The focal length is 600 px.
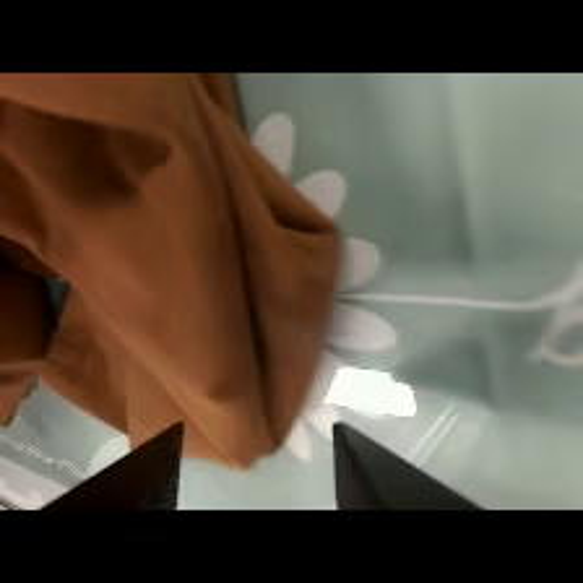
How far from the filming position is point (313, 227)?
0.166 m

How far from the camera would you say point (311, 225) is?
0.545 feet

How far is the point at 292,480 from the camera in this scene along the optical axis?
0.233m

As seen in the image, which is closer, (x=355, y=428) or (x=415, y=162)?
(x=415, y=162)

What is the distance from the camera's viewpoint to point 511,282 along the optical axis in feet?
0.452

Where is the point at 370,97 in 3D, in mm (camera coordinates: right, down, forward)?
(28, -53, 140)

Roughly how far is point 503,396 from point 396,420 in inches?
1.44

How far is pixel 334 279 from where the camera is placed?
0.555 feet

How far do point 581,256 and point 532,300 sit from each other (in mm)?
15

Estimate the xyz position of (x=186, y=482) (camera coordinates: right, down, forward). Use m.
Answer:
(-0.033, 0.079, 0.295)

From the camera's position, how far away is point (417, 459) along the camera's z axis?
183mm

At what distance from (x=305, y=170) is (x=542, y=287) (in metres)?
0.067

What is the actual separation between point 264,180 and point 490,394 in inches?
3.28

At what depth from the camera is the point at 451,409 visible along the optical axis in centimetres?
16.6

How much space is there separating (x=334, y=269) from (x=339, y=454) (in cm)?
5.7

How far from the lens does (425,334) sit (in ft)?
0.527

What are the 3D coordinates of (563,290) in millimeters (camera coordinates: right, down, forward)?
(68, -7, 131)

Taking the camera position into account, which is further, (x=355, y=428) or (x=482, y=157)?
(x=355, y=428)

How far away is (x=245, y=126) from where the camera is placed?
0.553 ft

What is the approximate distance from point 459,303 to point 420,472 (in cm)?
4.4
